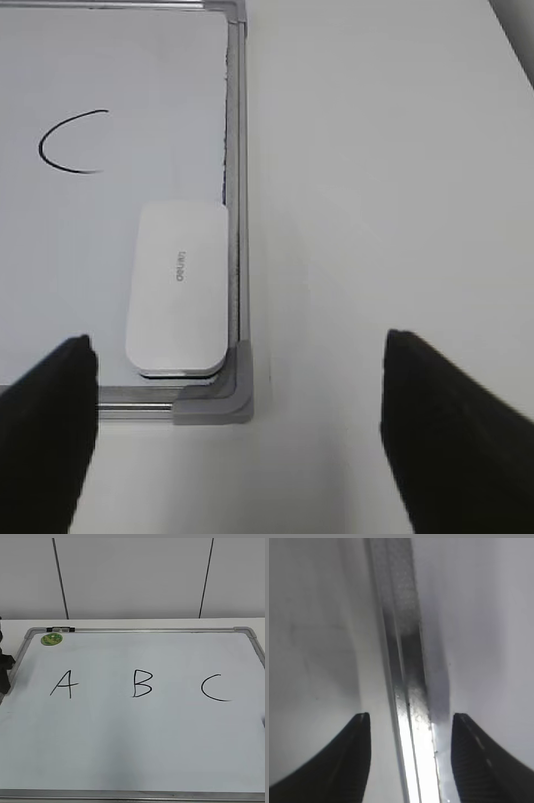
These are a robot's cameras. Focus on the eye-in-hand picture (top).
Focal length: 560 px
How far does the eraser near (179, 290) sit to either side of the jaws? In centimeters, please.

3.4 cm left

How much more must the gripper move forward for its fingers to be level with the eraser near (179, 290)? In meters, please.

around 0.214 m

